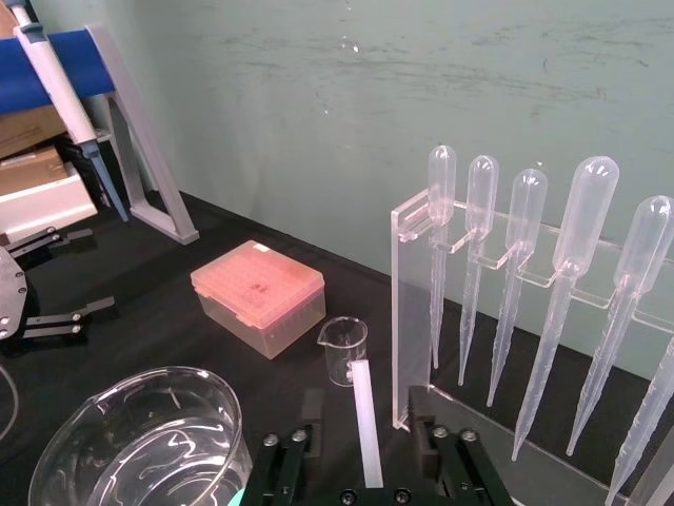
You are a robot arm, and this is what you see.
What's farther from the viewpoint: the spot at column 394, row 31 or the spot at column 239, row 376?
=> spot at column 394, row 31
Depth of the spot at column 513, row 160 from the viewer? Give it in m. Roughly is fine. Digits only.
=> 0.60
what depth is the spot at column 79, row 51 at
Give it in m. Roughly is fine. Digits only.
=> 0.47
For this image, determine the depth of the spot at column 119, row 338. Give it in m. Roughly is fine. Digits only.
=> 0.43
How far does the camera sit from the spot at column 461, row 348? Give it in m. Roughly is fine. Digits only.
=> 0.26
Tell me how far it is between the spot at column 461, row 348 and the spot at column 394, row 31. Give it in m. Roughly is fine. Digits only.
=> 0.54
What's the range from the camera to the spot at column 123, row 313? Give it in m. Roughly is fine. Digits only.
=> 0.47
